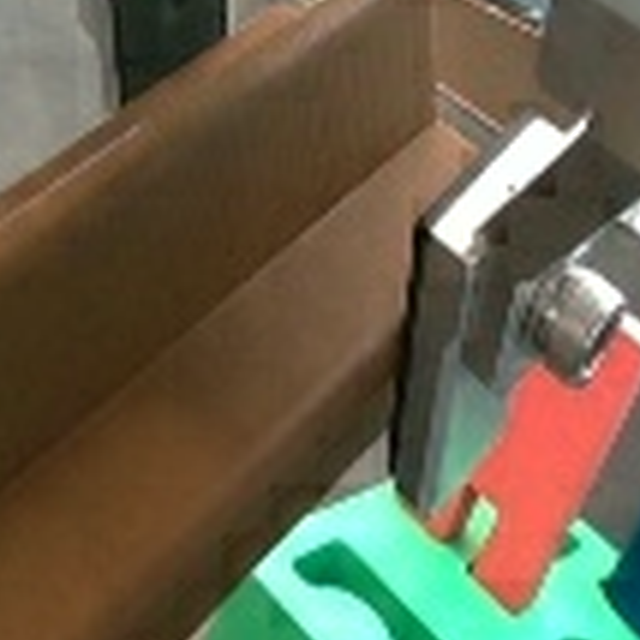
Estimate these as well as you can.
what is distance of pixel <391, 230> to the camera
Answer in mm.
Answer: Pixel <391, 230> sits about 141 mm away.
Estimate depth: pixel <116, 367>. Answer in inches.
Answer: Around 4.7 in.
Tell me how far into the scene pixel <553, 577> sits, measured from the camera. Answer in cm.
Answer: Pixel <553, 577> sits about 43.7 cm away.
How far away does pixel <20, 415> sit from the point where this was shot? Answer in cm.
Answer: 10.9 cm.
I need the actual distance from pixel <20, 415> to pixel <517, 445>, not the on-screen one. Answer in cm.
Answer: 30.5 cm or so.
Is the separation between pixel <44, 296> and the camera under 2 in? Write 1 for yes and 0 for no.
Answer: 0
